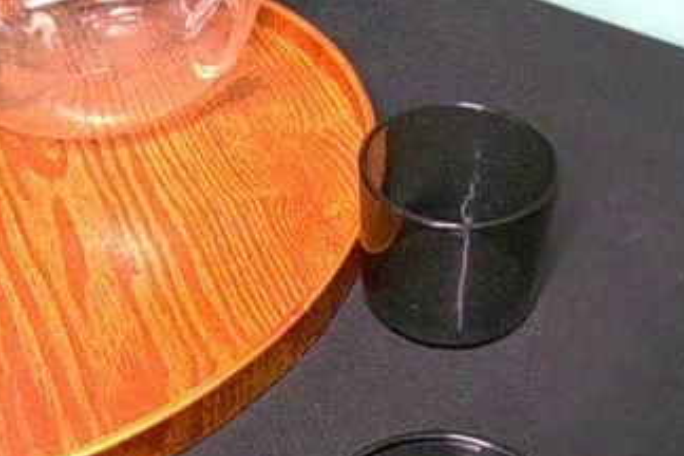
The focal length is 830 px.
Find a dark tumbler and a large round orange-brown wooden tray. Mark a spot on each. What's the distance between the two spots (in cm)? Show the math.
Dark tumbler: at (454, 176), depth ≈ 31.3 cm
Large round orange-brown wooden tray: at (5, 321), depth ≈ 29.3 cm
Offset across the image ≈ 16.9 cm
Depth offset = 31.3 − 29.3 = 2.0 cm
Total distance = √(offset across the image² + depth offset²) = √(16.9² + 2.0²) = 17.0 cm
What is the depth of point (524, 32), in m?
0.44
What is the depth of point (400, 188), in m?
0.31
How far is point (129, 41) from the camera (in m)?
0.33
